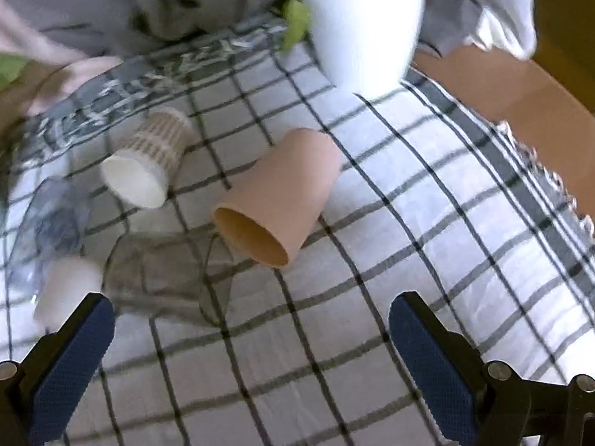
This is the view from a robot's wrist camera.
Operator: Should I tell a person facing the camera to turn to their left from the tan cup at pixel [274, 195] to find the white cup at pixel [66, 289]?
Robot: No
Operator: In an upside-down mirrored copy of this picture, flipped only top to bottom, which half holds the white cup at pixel [66, 289]: right or left?
Robot: Left
Operator: Suppose the robot is aiming for the paper cup at pixel [147, 156] but is positioned above the tan cup at pixel [274, 195] by mistake. To fix this, should it move right or left?
Robot: Left
